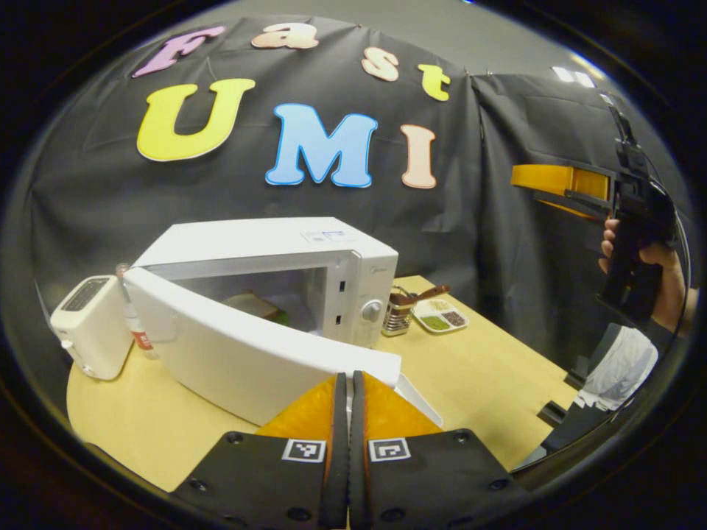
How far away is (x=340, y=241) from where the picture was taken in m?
0.407

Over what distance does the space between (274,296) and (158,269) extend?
0.327 meters

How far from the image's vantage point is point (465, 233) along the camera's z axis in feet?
3.204

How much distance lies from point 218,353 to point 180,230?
39.1cm

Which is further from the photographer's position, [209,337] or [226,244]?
[226,244]

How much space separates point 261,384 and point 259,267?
7.70 inches

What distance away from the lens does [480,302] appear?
3.384ft

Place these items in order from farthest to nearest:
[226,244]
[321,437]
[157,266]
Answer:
[226,244]
[157,266]
[321,437]

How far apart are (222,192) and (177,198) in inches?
5.29

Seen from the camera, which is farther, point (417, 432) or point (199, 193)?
point (199, 193)

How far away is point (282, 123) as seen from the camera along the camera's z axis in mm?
553

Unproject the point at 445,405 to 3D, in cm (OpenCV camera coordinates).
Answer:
(18.0, 30.7, 35.6)

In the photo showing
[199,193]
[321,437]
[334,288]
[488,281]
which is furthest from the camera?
[488,281]

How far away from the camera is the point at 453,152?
0.868 meters

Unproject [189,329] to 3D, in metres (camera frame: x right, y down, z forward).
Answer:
(-0.140, 0.062, 0.159)

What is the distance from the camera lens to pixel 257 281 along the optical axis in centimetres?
53.1

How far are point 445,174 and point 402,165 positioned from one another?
24.1cm

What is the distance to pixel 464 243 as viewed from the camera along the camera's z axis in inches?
38.93

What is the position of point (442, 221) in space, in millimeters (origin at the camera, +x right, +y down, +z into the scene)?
(384, -216, 953)

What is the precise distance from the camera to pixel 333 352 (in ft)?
0.483

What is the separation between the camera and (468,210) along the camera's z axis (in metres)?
0.950

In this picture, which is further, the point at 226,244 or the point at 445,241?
the point at 445,241

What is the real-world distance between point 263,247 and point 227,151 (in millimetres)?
425
